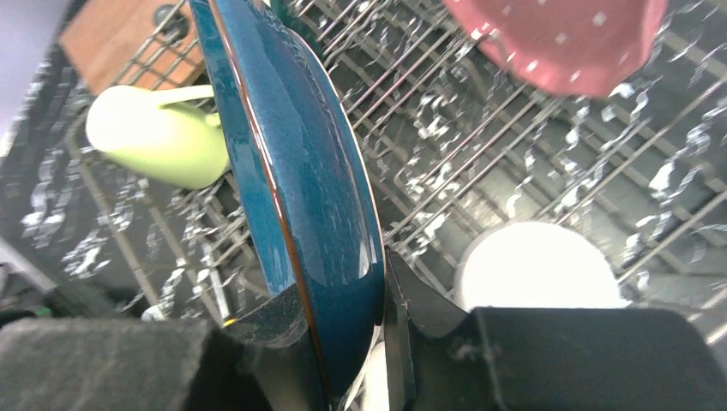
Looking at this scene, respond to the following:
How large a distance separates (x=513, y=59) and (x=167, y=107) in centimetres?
29.7

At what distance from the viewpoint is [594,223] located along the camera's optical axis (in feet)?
0.93

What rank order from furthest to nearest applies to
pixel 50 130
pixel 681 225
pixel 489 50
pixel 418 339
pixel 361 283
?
pixel 50 130, pixel 489 50, pixel 681 225, pixel 361 283, pixel 418 339

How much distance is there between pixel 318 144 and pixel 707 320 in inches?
12.26

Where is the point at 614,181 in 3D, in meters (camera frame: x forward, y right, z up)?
(0.283, 0.192, 0.022)

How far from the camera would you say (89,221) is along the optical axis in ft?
1.51

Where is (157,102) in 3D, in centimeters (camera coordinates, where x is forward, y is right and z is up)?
(31.0, -17.4, 9.0)

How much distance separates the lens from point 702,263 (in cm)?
25.9

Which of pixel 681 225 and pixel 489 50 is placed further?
pixel 489 50

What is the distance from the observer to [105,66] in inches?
18.56

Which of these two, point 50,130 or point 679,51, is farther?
point 50,130

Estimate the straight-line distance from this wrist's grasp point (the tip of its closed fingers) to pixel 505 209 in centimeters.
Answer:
20.1

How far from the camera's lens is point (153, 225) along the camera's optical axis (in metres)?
0.43

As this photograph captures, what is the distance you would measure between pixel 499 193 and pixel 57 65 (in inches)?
24.36

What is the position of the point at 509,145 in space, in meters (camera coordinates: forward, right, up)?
(0.310, 0.122, 0.054)

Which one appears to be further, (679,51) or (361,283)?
(679,51)

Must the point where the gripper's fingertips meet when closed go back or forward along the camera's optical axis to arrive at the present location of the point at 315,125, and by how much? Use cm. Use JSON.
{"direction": "back", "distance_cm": 5.6}

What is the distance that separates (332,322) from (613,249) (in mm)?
271

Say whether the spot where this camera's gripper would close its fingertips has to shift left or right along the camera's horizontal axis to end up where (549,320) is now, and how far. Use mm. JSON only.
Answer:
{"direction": "right", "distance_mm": 25}

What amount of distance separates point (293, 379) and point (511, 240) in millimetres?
216

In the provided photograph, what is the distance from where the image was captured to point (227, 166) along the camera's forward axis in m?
0.39

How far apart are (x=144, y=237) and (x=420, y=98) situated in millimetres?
345

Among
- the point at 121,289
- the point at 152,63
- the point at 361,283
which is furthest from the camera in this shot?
the point at 121,289

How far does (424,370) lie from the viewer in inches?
2.47

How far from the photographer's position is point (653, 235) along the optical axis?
271 mm

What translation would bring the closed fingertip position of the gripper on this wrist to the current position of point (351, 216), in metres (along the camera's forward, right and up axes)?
(-0.051, 0.004, 0.016)

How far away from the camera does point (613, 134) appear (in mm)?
288
